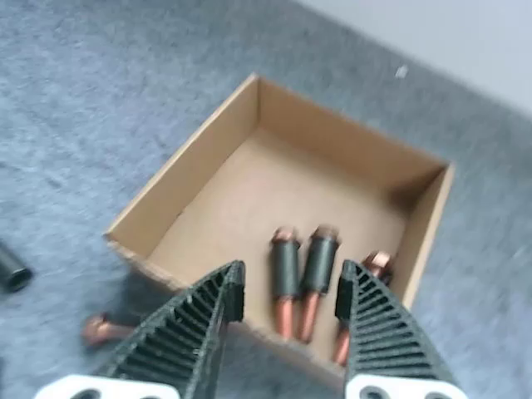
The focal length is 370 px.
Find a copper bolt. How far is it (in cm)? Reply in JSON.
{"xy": [98, 332], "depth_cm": 20.1}
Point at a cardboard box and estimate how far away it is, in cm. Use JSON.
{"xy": [274, 160], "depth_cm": 28.9}
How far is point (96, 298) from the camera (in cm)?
22.4
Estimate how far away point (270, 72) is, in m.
0.349
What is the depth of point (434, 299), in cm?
24.3
